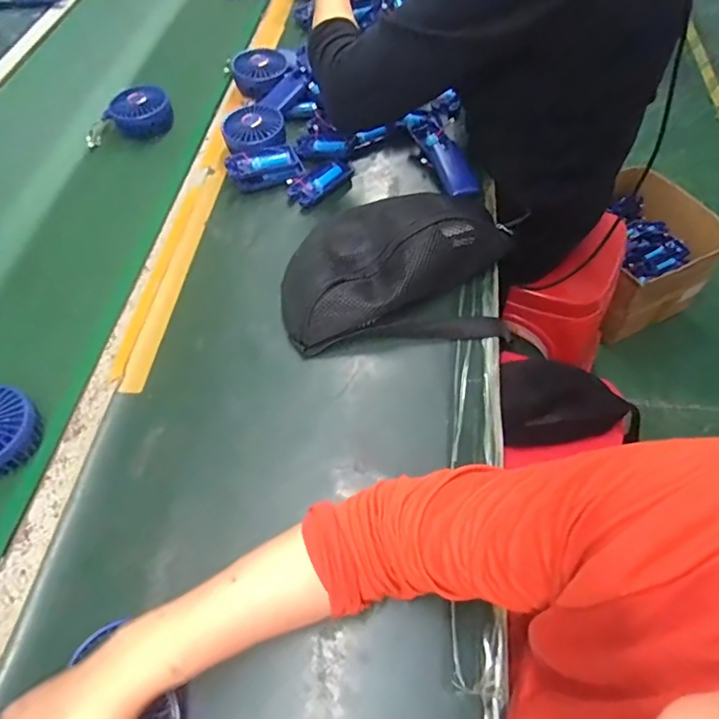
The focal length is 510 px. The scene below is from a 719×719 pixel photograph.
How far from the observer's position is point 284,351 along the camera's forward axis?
56.0 cm

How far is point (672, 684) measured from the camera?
0.656 feet

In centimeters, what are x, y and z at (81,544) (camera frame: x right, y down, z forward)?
(-24.3, 16.2, 44.9)

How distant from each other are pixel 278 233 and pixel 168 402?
244 mm

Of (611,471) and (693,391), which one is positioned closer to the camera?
(611,471)

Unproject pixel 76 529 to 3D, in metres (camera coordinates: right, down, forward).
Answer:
(-0.252, 0.151, 0.456)

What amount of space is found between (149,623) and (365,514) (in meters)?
0.17

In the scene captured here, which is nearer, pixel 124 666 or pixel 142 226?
pixel 124 666

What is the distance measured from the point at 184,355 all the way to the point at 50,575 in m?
0.23

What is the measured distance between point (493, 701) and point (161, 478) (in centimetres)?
34.5

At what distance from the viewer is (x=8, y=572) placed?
1.466 feet

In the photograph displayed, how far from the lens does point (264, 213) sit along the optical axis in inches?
26.41

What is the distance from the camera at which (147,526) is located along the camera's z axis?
46.8cm

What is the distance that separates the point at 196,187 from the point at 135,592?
49.5 cm

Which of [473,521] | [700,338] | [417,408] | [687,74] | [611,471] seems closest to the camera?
[611,471]

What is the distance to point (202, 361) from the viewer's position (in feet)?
1.80

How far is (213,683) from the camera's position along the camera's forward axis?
39.9cm

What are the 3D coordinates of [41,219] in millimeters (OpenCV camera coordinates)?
(-394, -174, 635)

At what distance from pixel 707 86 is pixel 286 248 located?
74.73 inches

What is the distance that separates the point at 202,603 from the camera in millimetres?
357

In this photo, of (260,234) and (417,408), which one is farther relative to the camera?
(260,234)

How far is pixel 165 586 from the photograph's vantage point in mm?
444

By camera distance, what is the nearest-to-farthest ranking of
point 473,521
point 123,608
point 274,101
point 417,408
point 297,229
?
point 473,521
point 123,608
point 417,408
point 297,229
point 274,101
